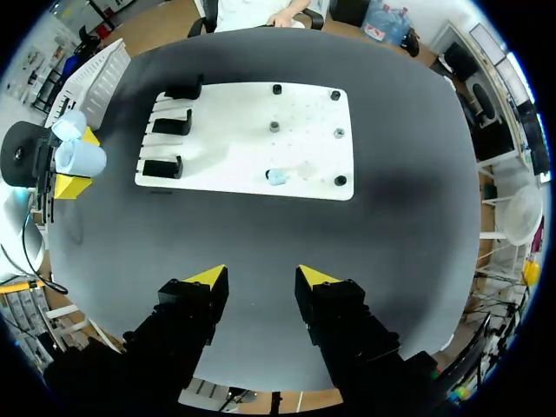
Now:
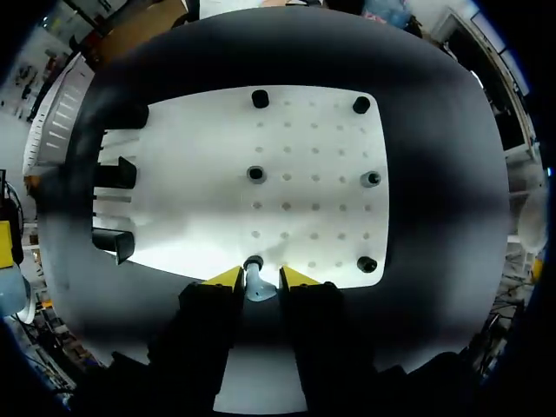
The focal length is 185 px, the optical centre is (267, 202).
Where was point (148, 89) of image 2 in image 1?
[191, 76]
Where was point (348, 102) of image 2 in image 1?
[328, 94]
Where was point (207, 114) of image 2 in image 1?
[242, 95]
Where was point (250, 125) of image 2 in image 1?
[270, 103]
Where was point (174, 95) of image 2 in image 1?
[216, 82]
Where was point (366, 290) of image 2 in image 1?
[344, 206]
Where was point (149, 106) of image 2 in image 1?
[202, 86]
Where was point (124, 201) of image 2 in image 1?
[176, 144]
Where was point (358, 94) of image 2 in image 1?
[333, 89]
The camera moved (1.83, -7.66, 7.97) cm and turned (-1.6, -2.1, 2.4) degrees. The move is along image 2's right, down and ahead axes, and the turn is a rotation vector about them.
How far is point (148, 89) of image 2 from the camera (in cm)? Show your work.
Match in image 1: (191, 76)
Lens distortion: too large to triangulate
Depth ≈ 15.2 cm
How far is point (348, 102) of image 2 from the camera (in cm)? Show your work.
Match in image 1: (328, 94)
Lens distortion: too large to triangulate
Depth ≈ 12.4 cm
